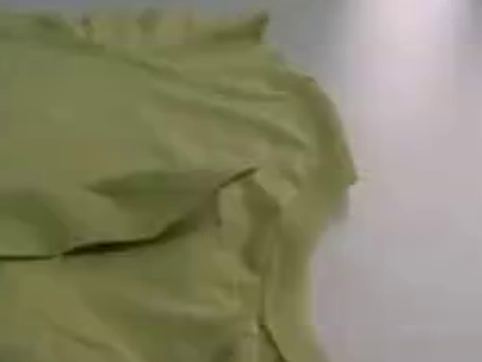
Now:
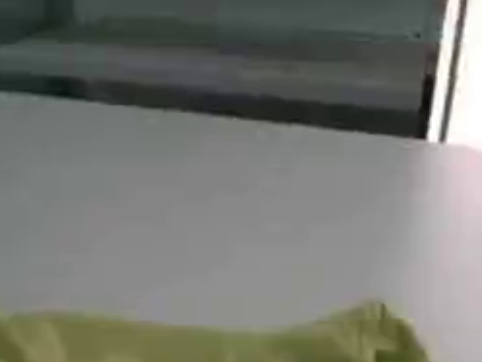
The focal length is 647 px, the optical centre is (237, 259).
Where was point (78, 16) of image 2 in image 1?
out of view
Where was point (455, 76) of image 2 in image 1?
out of view
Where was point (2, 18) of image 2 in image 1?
out of view
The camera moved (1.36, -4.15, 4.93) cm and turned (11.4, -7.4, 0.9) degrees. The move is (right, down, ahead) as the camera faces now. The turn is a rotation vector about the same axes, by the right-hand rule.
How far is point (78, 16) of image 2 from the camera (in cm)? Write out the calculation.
In image 1: out of view, so can't triangulate
Depth by eye ~ 155.5 cm
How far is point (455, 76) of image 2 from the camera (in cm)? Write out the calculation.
In image 1: out of view, so can't triangulate
Depth by eye ~ 130.8 cm
